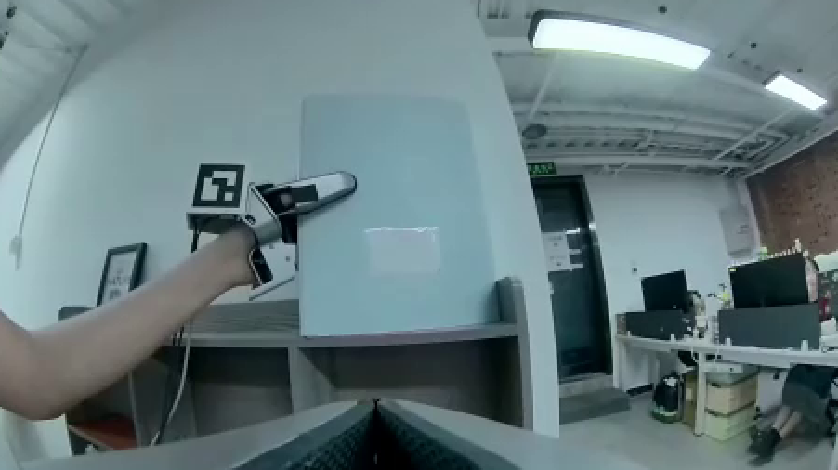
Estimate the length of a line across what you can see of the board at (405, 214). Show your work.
Actual size ~ 21.6 cm
Edge pixels: (311, 214), (482, 214)
Size in pixels = 482 - 311 = 171 px
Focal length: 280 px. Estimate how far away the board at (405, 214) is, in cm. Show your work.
Distance = focal length * actual size / size in pixels = 280 * 21.6 / 171 = 35.4 cm
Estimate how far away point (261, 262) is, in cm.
29.8
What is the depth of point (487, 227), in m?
0.350
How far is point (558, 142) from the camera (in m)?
2.654
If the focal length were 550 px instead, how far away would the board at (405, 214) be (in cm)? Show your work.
Distance = focal length * actual size / size in pixels = 550 * 21.6 / 171 = 69.5 cm
